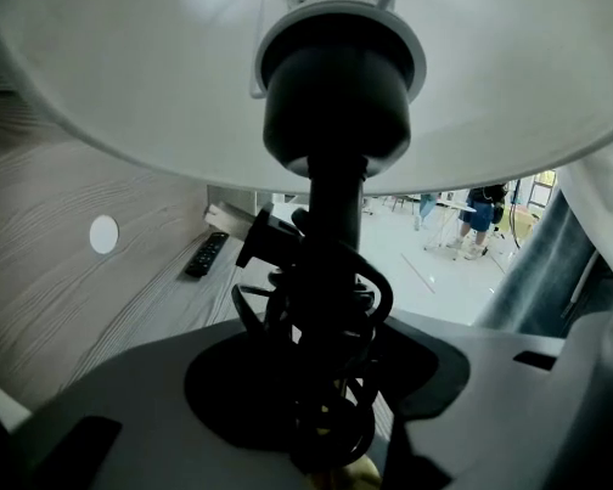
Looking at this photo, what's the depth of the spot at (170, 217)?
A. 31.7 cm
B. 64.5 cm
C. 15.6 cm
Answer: A
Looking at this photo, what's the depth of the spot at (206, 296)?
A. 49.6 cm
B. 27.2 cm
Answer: B
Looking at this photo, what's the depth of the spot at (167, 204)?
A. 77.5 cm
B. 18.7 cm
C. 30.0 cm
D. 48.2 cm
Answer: C
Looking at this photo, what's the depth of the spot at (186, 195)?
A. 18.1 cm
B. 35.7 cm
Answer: B
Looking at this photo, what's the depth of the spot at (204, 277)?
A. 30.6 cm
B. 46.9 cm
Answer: A
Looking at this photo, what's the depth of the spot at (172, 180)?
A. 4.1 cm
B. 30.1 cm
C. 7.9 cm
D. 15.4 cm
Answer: B
